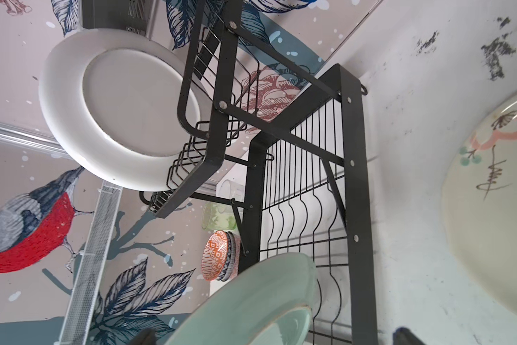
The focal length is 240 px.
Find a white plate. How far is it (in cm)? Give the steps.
Location: (109, 82)
Edges: (90, 171), (141, 36)
Size in pixels = √((141 - 90)² + (171 - 36)²) = 144 px
True size ≈ 18.3 cm
Depth = focal length × true size / size in pixels = 240 × 18.3 / 144 = 30.5 cm
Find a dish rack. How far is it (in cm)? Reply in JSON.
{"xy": [307, 197], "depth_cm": 44.7}
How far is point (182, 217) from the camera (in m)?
0.906
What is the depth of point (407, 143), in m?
0.317
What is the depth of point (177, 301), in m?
0.807
